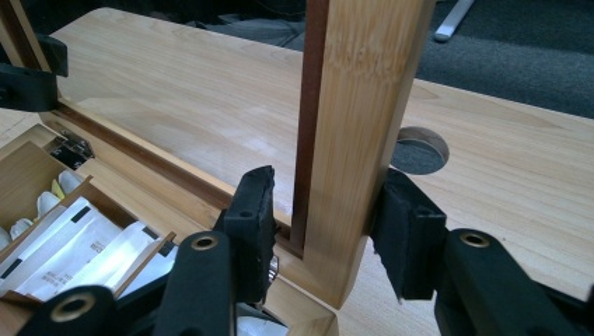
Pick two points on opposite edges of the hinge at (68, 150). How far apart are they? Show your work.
Real size ≈ 2.0 cm
Edges: (62, 161), (79, 135)
Size in pixels = √((79 - 62)² + (161 - 135)²) = 31 px
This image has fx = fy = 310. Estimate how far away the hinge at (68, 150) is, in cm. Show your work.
Depth = focal length · real size / size in pixels = 310 · 2.0 / 31 = 20.0 cm
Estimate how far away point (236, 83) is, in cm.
32.5
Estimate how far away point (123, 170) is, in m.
0.163
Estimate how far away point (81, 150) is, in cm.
18.3
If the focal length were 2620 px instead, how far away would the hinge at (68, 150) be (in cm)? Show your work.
Depth = focal length · real size / size in pixels = 2620 · 2.0 / 31 = 169.0 cm
